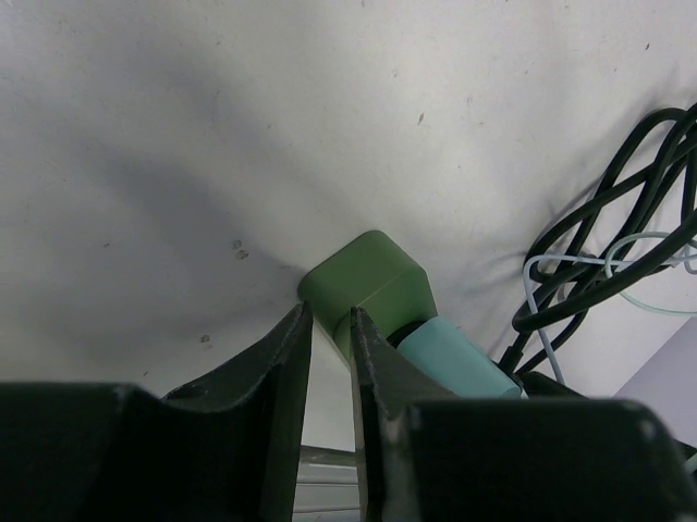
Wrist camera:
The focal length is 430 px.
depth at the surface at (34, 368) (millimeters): 135
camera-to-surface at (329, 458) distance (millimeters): 274
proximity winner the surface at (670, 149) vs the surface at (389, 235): surface at (389, 235)
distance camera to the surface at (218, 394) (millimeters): 72
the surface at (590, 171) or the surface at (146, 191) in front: surface at (146, 191)
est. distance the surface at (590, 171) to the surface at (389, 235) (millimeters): 145
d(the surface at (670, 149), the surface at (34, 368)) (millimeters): 326
